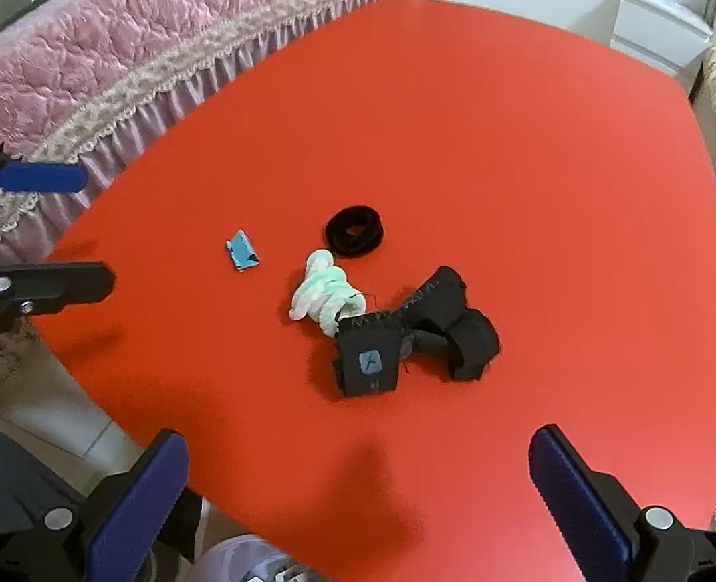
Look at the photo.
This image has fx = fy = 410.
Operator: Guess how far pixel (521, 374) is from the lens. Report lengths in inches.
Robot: Approx. 8 in
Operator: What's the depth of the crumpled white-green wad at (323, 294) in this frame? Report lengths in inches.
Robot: Approx. 8 in
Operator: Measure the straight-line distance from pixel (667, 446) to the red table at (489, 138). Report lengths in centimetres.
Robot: Approx. 27 cm
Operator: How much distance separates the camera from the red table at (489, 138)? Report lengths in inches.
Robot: Approx. 13 in
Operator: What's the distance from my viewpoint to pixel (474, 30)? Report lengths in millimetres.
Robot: Approx. 483 mm
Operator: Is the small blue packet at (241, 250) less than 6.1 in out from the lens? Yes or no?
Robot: No
